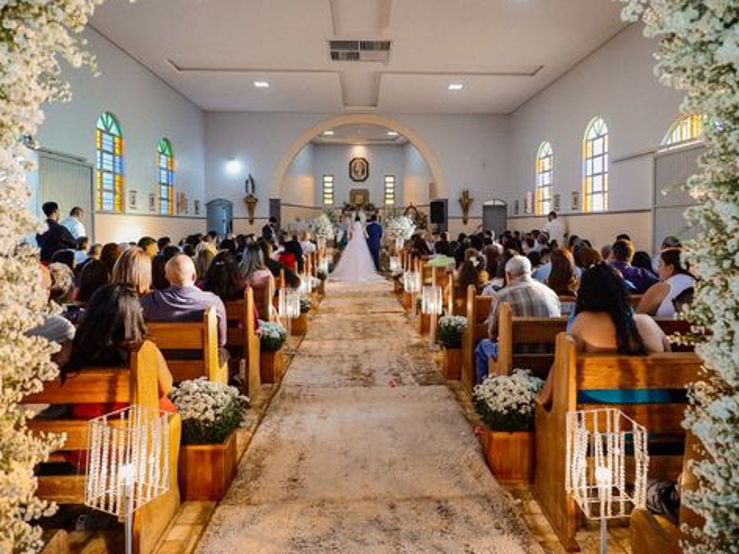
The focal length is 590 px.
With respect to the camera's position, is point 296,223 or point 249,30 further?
point 296,223

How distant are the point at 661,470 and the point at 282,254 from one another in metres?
6.36

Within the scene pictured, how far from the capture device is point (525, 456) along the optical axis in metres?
3.45

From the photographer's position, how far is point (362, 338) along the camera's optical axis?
735cm

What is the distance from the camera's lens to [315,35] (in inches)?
393

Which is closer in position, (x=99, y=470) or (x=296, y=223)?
(x=99, y=470)

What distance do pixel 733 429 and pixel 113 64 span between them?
11422 mm

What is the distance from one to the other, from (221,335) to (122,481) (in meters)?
1.98

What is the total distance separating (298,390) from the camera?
16.9 feet

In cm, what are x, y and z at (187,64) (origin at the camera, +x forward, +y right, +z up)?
(1197, -380, 442)

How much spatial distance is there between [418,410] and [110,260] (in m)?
2.70

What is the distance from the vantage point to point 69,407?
2.85m

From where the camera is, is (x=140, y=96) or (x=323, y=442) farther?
(x=140, y=96)

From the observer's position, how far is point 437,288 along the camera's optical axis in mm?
6507

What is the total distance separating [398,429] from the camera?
13.8ft

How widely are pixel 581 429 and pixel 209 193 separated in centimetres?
1578

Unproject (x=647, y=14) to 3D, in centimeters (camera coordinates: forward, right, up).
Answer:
(183, 88, 83)

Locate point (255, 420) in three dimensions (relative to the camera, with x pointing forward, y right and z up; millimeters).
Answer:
(4427, -842, -1052)

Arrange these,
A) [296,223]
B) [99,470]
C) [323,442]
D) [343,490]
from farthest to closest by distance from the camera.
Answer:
1. [296,223]
2. [323,442]
3. [343,490]
4. [99,470]

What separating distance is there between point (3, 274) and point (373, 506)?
7.02 ft

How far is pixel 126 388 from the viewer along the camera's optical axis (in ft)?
8.71

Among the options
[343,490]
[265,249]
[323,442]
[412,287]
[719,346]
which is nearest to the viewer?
[719,346]

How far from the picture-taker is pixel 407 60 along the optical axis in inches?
451
